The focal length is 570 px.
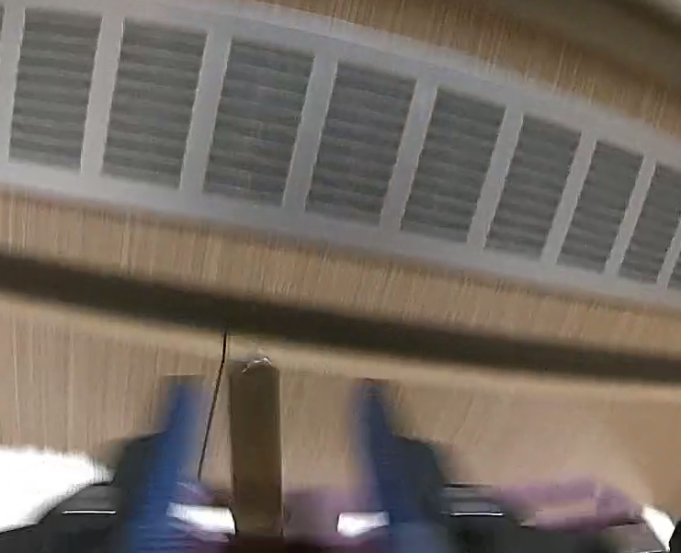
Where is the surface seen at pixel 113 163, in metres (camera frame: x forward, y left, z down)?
(0.184, 0.079, -0.039)

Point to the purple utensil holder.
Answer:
(575, 499)

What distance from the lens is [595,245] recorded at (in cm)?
23.2

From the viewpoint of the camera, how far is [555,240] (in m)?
0.227

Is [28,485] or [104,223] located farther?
[28,485]

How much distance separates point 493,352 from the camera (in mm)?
257

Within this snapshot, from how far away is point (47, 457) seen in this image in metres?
0.237

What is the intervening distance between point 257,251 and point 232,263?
10 mm

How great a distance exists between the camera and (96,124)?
0.177 meters

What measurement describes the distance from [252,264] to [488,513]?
14.9cm

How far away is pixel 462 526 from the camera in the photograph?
0.075 m

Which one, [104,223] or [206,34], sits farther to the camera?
[104,223]

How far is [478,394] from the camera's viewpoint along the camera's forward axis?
0.856 feet

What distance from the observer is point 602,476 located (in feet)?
1.003

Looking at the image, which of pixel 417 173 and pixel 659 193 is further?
pixel 659 193

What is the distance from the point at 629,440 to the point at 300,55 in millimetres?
278

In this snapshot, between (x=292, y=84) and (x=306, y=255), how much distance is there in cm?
6.4

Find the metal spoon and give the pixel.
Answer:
(255, 467)

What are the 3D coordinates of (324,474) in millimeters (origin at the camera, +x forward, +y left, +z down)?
(266, 6, 97)
